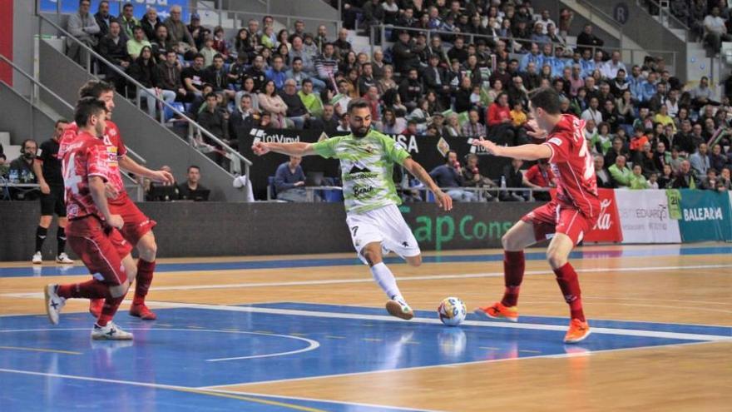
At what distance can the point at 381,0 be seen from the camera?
35875 millimetres

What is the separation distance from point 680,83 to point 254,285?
27.2m

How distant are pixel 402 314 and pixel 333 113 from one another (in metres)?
16.6

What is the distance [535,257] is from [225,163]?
272 inches

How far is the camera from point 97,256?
10.9 metres

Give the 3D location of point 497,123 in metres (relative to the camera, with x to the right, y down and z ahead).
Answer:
(3.33, -2.08, 31.78)

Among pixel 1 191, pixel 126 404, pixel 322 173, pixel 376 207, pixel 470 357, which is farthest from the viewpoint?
pixel 322 173

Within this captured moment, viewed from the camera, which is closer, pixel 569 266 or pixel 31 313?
pixel 569 266

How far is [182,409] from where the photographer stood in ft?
23.5

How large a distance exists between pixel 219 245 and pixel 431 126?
6866mm

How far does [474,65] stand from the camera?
1346 inches

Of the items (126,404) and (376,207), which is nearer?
(126,404)

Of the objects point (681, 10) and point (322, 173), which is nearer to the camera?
point (322, 173)

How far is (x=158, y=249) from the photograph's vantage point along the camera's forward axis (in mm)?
24703

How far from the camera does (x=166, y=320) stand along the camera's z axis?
12625 mm

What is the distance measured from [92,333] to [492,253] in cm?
1750

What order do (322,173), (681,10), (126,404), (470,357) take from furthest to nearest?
(681,10)
(322,173)
(470,357)
(126,404)

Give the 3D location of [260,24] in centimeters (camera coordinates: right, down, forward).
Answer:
(-283, -487, 3378)

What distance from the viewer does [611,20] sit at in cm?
4494

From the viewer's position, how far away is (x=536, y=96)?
11422mm

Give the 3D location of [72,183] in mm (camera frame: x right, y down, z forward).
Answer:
(-2563, -196, 10992)

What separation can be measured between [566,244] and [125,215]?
14.4 ft

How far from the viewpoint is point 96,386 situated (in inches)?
316
